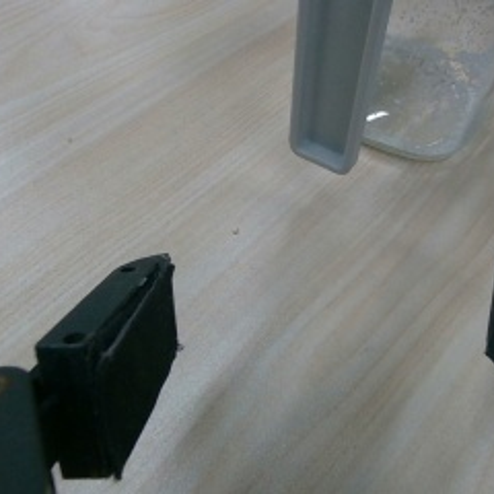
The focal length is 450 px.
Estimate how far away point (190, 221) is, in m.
0.16
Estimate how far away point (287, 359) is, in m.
0.13
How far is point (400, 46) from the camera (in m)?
0.20
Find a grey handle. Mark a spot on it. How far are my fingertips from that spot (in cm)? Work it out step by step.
Where the fingertips would meet: at (336, 276), depth ≈ 11.4 cm
Grey handle: at (342, 25), depth ≈ 11.0 cm
Ahead = object depth − fingertip depth = 11.0 − 11.4 = -0.4 cm
Right of the fingertips ≈ 0.1 cm
Down from the fingertips ≈ -6.2 cm
Straight-line distance = √(ahead² + right² + down²) = √((-0.4)² + 0.1² + (-6.2)²) = 6.2 cm
